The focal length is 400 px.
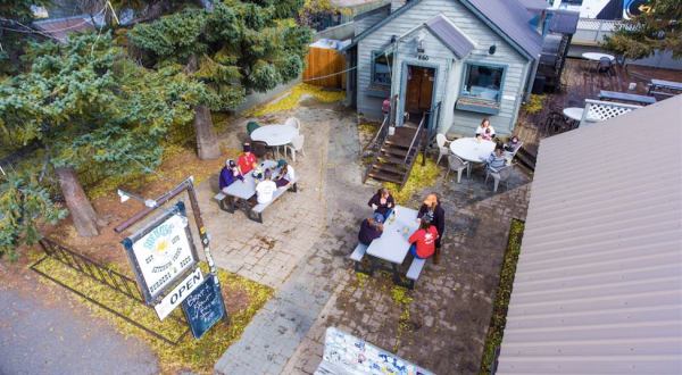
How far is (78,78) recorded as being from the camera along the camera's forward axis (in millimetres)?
6926

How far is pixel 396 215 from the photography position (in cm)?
972

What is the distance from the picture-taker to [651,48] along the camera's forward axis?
15.0 metres

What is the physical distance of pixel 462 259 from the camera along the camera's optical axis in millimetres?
9570

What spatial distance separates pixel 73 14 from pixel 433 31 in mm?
10382

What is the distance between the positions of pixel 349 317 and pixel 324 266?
1599 millimetres

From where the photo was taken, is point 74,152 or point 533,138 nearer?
point 74,152

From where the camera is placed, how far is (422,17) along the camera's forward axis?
13633 millimetres

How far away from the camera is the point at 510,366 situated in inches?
169

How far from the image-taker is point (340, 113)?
1747 centimetres

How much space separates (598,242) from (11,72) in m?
10.6

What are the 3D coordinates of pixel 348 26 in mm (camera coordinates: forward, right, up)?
(23219, 427, 9303)

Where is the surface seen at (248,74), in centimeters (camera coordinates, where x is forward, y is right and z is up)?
(1227, -283, 346)

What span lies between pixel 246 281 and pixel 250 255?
34.1 inches

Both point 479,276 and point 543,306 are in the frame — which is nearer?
point 543,306

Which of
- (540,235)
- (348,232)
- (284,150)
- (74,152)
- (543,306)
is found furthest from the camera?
(284,150)

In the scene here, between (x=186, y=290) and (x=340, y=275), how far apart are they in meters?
3.51

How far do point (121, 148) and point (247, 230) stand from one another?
365cm

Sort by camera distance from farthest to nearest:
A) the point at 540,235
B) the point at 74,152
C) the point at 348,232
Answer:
the point at 348,232 → the point at 74,152 → the point at 540,235

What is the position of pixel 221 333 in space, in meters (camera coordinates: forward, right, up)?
(7.91, -2.36, -2.88)

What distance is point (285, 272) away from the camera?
30.5ft

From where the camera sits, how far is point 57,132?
27.9 feet

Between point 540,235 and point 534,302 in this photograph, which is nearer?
point 534,302
